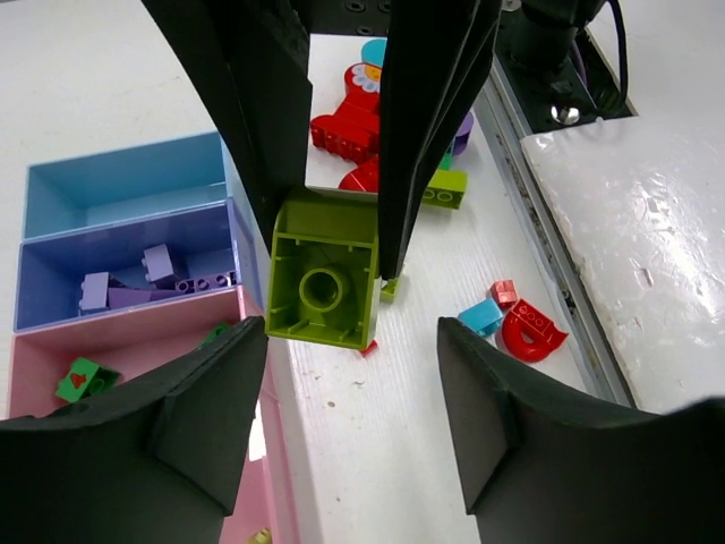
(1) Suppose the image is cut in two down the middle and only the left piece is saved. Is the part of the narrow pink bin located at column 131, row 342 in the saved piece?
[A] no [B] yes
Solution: B
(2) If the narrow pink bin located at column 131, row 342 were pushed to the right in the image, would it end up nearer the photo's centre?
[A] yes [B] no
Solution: A
